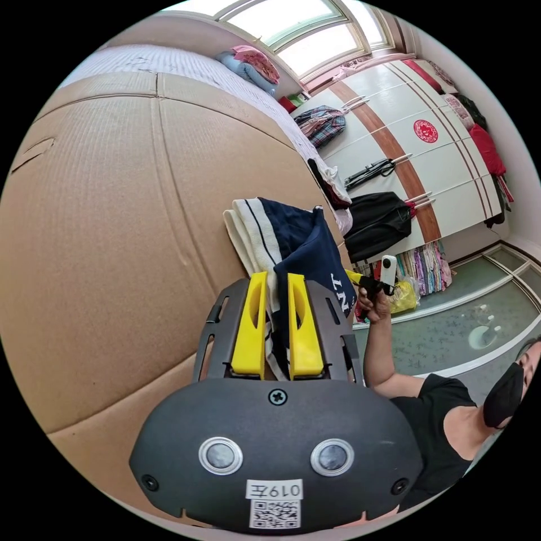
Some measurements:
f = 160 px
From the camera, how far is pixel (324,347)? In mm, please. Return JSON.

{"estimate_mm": 70}

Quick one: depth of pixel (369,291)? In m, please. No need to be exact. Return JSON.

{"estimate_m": 0.44}

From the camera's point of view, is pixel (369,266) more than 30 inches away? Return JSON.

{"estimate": true}

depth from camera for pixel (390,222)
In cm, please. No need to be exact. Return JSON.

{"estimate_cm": 147}

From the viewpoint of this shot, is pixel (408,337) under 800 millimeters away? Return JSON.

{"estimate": false}

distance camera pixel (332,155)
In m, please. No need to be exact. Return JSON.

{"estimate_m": 1.73}

